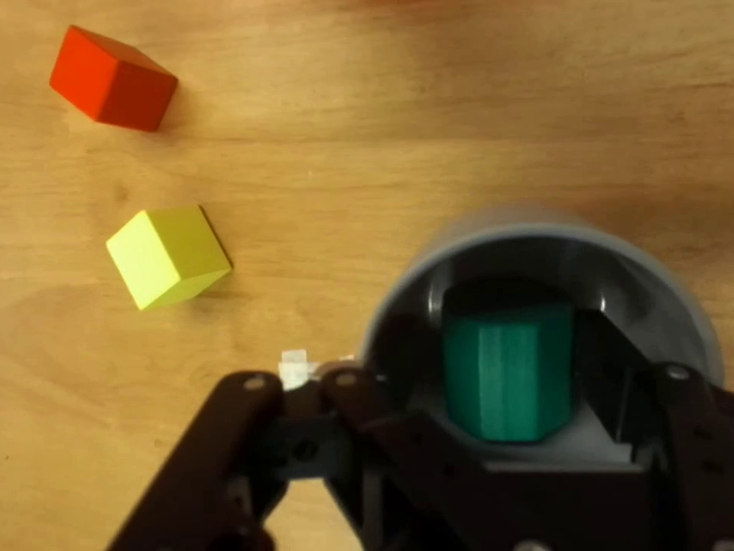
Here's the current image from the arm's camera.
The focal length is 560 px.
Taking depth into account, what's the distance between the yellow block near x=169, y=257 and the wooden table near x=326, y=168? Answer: 7.3 centimetres
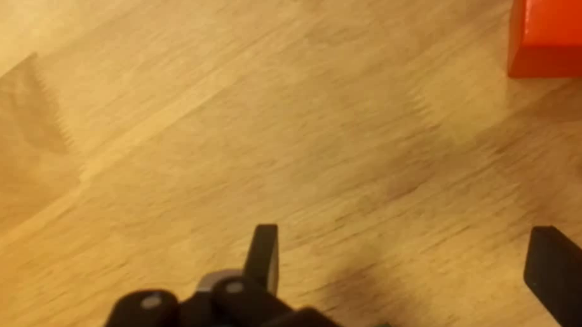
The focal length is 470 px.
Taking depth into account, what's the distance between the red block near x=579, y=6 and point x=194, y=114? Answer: 15.7 centimetres
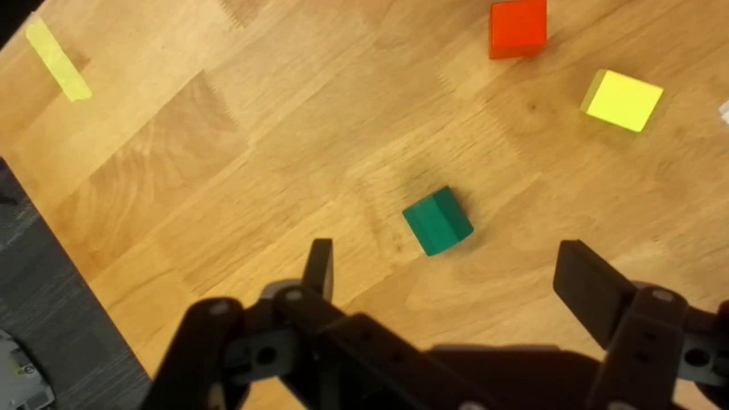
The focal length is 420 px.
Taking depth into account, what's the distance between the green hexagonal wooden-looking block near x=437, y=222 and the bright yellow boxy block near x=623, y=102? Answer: 13.6 centimetres
